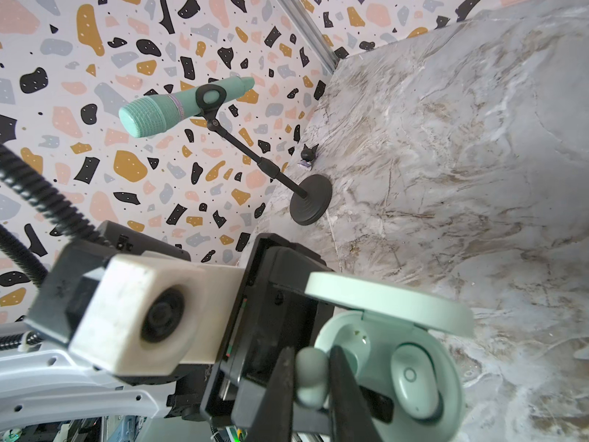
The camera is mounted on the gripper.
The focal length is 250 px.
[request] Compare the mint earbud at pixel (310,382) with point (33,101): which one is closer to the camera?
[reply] That would be the mint earbud at pixel (310,382).
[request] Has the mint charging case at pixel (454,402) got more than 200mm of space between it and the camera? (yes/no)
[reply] No.
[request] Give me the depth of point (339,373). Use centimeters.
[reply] Around 7.7cm.
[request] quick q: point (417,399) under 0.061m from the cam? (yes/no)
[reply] No.
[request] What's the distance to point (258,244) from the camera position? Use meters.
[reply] Roughly 0.160m from the viewpoint.
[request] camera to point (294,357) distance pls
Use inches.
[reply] Looks like 3.4in.
